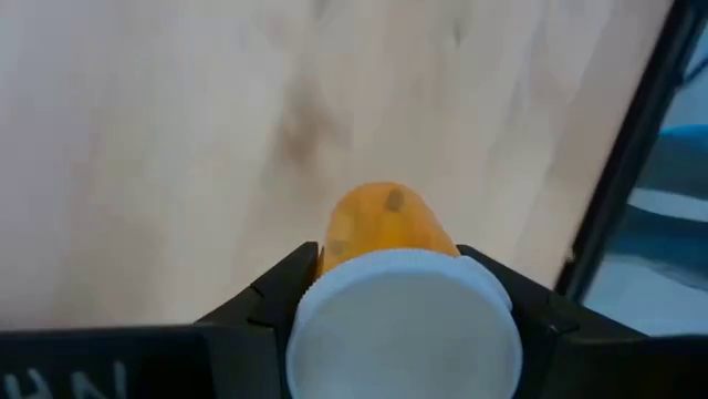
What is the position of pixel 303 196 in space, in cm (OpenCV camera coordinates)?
(-3.4, -0.4, 23.1)

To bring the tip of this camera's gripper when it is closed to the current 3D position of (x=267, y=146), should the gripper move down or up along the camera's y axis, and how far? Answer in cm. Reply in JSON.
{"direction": "up", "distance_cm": 5.4}

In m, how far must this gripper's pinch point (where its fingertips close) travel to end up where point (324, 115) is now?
0.14

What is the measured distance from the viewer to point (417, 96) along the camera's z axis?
0.23 meters

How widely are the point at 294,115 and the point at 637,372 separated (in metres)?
0.21

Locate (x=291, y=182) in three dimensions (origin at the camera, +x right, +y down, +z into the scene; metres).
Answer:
(-0.042, -0.013, 0.228)

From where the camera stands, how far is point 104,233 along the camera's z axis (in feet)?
0.70

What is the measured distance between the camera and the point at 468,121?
242mm

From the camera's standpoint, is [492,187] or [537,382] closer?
[537,382]

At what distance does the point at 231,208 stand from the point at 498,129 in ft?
0.61

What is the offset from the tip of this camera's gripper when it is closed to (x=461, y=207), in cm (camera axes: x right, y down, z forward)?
(6.4, -1.6, 14.2)

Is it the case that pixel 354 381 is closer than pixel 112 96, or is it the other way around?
pixel 354 381

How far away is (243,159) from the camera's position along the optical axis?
0.726ft

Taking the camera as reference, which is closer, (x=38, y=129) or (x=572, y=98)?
(x=38, y=129)

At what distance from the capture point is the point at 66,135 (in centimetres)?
20.2

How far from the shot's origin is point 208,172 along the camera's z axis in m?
0.22

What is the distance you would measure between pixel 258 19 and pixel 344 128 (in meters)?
0.08

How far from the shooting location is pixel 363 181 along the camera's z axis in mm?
236

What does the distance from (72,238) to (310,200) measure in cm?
14.3

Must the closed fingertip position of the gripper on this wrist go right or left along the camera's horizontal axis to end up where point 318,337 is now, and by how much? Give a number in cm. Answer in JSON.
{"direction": "left", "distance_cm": 1.7}

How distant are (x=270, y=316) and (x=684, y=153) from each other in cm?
34.6

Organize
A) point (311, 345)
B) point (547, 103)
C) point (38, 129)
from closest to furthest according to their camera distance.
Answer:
point (311, 345) < point (38, 129) < point (547, 103)

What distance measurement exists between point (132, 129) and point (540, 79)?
0.867 ft

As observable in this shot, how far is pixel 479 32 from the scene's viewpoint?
233 millimetres

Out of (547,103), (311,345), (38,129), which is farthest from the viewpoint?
(547,103)

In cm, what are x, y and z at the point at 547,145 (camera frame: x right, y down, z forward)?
(13.6, -4.1, 25.5)

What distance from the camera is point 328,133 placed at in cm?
22.7
